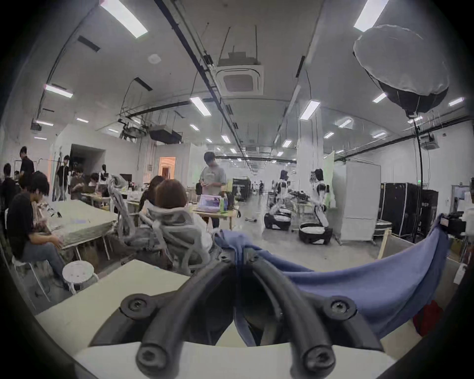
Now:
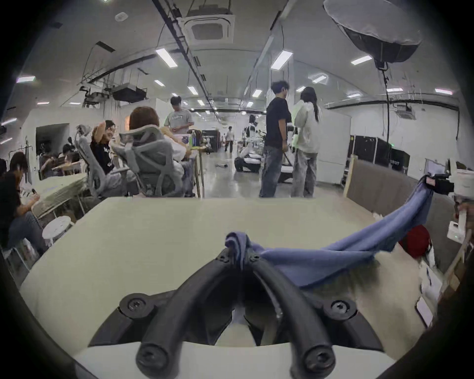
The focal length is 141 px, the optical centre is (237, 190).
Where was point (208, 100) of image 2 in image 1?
[240, 148]
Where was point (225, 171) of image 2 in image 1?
[254, 227]
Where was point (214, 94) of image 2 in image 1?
[246, 143]
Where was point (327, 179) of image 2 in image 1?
[357, 237]
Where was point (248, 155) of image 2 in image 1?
[278, 212]
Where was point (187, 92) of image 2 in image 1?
[220, 139]
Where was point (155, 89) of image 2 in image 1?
[190, 133]
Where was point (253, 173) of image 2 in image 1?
[283, 231]
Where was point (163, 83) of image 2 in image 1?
[197, 128]
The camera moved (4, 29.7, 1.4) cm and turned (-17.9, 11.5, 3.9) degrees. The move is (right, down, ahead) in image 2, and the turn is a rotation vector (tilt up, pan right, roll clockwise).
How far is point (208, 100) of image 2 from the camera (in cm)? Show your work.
In image 1: (240, 148)
Lens distortion: too large to triangulate
Depth by eye: about 648.2 cm
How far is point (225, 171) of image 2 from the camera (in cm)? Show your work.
In image 1: (254, 227)
Lens distortion: small
Corrected for the turn = (254, 227) rotated by (17.9, -11.5, -3.9) degrees = (226, 182)
Disparity in y = 182 - 171 = 11 px
Pixels from centre = 182 - 190 = -8 px
Depth = (focal length * move down - pixels from centre * move ahead) / disparity = (141 * 29.7 - (-8) * 1.4) / 11 = (4187.7 - (-11.2)) / 11 = 4198.9 / 11 = 381.7 cm
